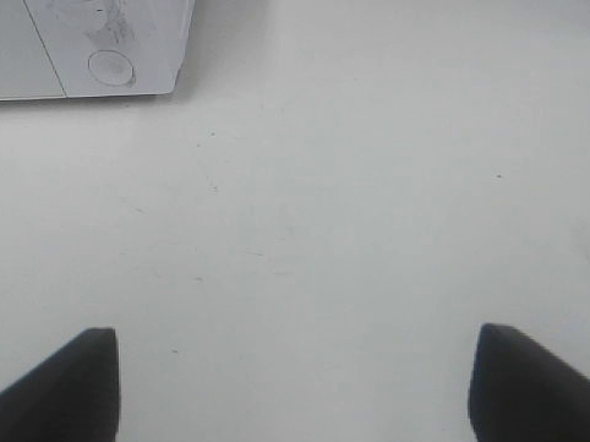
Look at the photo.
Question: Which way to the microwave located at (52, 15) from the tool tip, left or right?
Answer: The answer is left.

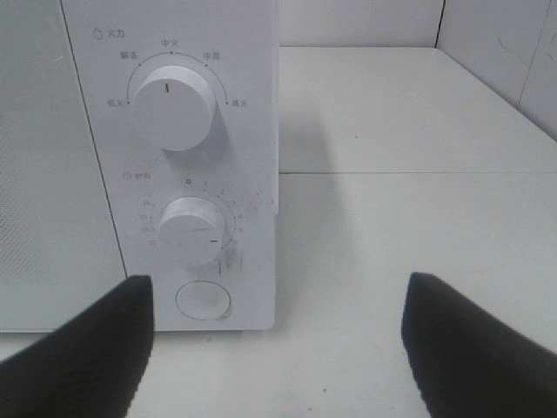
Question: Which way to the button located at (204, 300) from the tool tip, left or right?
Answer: The answer is left.

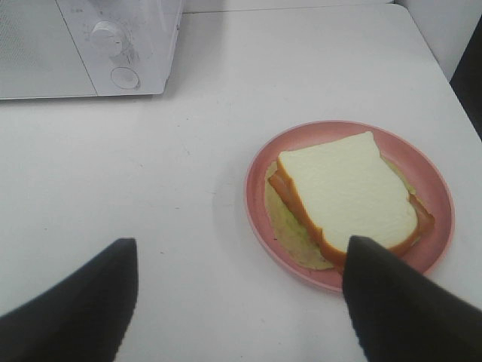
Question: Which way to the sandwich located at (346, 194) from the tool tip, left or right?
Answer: The answer is right.

